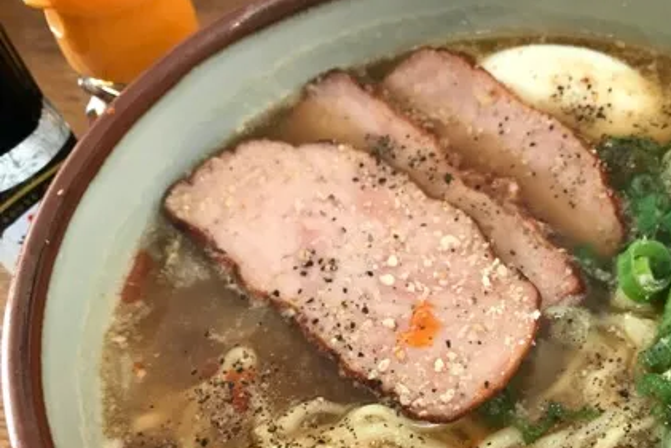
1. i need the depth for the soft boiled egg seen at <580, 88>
approximately 14.3 inches
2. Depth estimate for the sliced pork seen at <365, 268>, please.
approximately 13.2 inches
